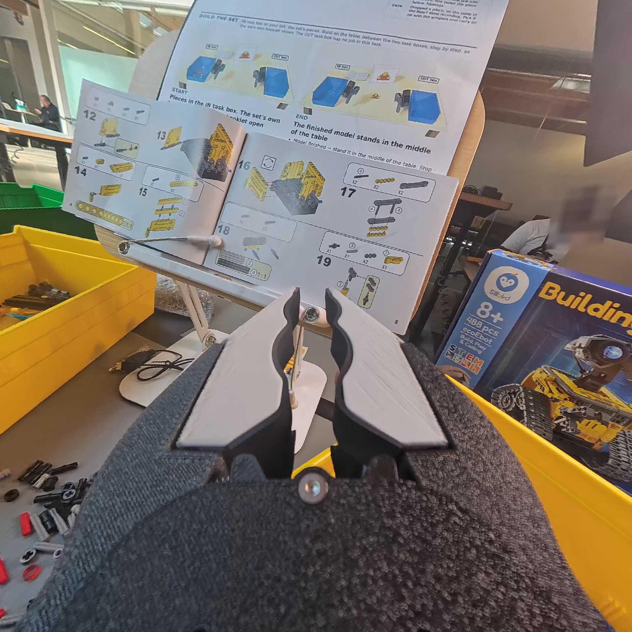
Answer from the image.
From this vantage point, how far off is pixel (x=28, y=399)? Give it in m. 0.253 m
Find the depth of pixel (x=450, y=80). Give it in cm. 20.8 cm
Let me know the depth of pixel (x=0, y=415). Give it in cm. 23.0 cm
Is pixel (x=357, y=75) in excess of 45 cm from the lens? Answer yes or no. no
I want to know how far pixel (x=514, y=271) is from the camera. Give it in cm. 31.5 cm
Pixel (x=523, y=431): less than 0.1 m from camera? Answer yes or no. no
